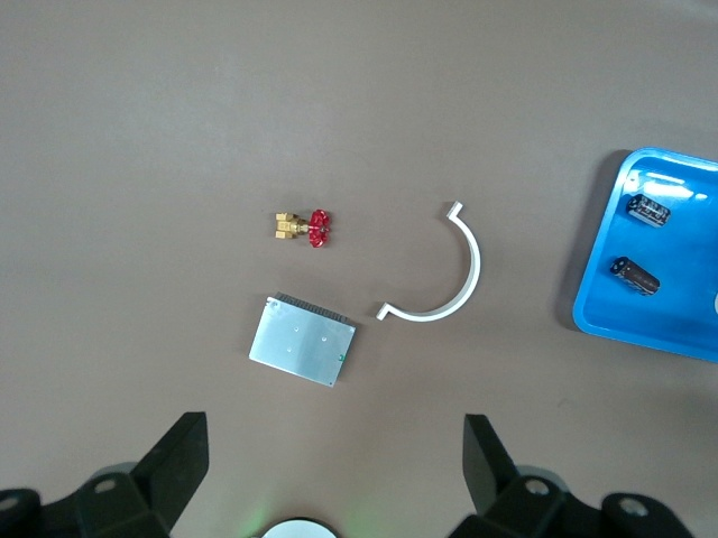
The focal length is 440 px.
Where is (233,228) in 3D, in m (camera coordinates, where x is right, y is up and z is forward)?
(-0.185, 0.066, 0.625)

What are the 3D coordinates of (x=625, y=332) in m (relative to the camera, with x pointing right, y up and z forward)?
(0.377, -0.084, 0.620)

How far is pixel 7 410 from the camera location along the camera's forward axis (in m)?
0.687

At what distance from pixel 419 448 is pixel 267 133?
20.82 inches

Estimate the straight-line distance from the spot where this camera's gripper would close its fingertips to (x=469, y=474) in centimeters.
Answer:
5.1

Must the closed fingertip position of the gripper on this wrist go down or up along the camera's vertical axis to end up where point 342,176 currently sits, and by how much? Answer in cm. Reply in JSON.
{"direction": "up", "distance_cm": 19.8}

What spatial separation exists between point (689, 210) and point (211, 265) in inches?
27.02

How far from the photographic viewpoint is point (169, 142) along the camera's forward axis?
60.3cm

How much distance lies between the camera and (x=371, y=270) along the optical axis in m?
0.634

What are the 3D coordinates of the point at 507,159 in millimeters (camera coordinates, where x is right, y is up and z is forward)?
(201, 158, 600)

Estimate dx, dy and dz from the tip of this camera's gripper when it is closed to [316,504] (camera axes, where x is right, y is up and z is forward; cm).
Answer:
(-6.5, -31.9, 54.8)

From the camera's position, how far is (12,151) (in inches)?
23.94

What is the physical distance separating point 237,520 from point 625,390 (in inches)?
25.97

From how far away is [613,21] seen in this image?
56.2cm

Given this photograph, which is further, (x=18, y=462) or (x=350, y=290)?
(x=18, y=462)

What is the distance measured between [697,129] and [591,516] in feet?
2.234

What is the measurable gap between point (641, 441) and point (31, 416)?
3.180 feet

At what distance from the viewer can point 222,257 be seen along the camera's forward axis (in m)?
0.634

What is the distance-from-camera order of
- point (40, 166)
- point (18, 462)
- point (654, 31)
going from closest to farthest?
point (654, 31) < point (40, 166) < point (18, 462)

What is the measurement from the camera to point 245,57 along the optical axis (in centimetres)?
57.9

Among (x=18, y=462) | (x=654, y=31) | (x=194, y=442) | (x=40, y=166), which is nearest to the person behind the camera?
(x=194, y=442)

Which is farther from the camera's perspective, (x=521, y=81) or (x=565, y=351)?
(x=565, y=351)

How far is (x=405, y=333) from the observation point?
652 millimetres

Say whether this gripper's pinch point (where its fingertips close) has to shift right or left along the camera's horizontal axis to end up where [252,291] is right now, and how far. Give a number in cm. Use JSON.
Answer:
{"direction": "left", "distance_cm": 15.2}

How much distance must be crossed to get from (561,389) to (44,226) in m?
0.810

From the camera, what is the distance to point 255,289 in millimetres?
643

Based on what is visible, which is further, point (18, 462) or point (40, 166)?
point (18, 462)
